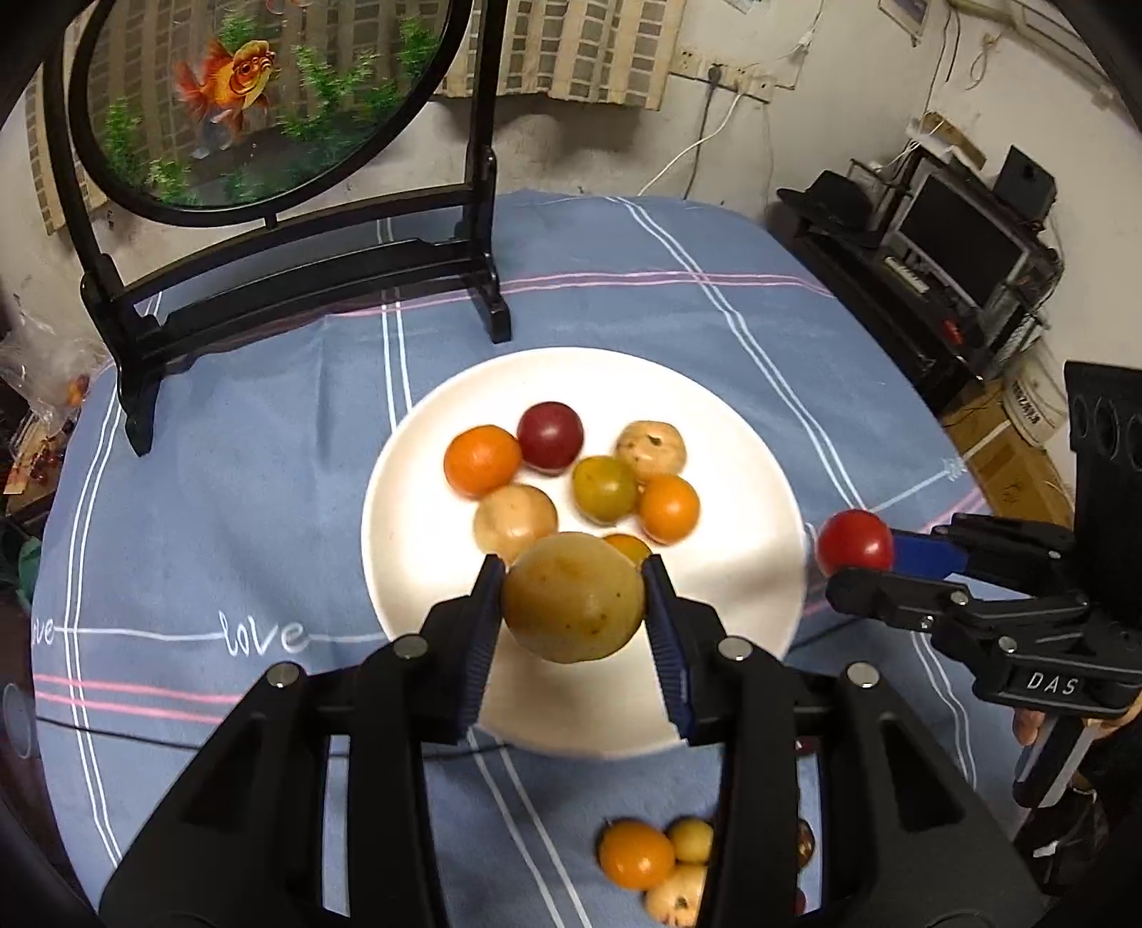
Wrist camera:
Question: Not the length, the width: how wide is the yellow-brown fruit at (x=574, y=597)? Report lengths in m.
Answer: About 0.035 m.

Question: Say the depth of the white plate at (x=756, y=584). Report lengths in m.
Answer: 0.238 m.

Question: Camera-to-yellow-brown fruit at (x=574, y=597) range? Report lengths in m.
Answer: The yellow-brown fruit at (x=574, y=597) sits about 0.097 m away.

